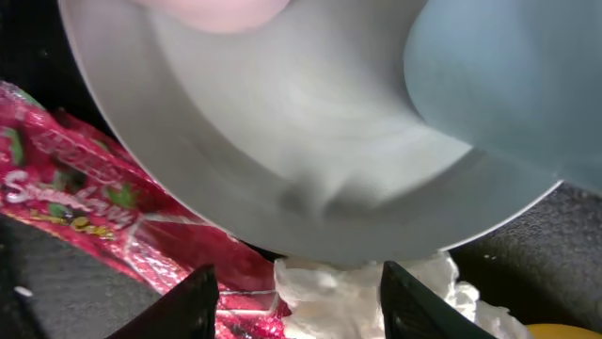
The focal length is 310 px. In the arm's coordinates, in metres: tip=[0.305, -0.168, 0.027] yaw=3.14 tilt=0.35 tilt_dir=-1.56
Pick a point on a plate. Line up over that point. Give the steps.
Plate: pixel (301, 142)
Spot straight below the gripper: (298, 268)
Error right in the picture ≈ 0.000 m
Error up in the picture ≈ 0.042 m
Picture right, in the arm's axes = (cos(yaw), sin(yaw)) = (cos(3.14), sin(3.14)) = (-1.000, 0.002)
Picture up, in the arm's axes = (-sin(yaw), cos(yaw)) = (-0.002, -1.000)
Move = error right * picture right + error up * picture up = 0.000 * (-1.000, 0.002) + 0.042 * (-0.002, -1.000) = (0.000, -0.042) m
Goal = tip + move = (0.305, -0.168) + (0.000, -0.042) = (0.305, -0.210) m
Distance to move = sqrt(0.000^2 + (-0.042)^2) = 0.042 m
Lined up before the move (within 0.02 m)? 0.042 >= 0.02, so no
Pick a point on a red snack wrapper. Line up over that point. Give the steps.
Red snack wrapper: pixel (85, 208)
Spot straight below the gripper: (298, 268)
Error right in the picture ≈ -0.079 m
Error up in the picture ≈ 0.018 m
Picture right, in the arm's axes = (cos(yaw), sin(yaw)) = (cos(3.14), sin(3.14)) = (-1.000, 0.002)
Picture up, in the arm's axes = (-sin(yaw), cos(yaw)) = (-0.002, -1.000)
Move = error right * picture right + error up * picture up = -0.079 * (-1.000, 0.002) + 0.018 * (-0.002, -1.000) = (0.079, -0.018) m
Goal = tip + move = (0.305, -0.168) + (0.079, -0.018) = (0.384, -0.186) m
Distance to move = sqrt(0.079^2 + (-0.018)^2) = 0.081 m
Lined up before the move (within 0.02 m)? 0.081 >= 0.02, so no
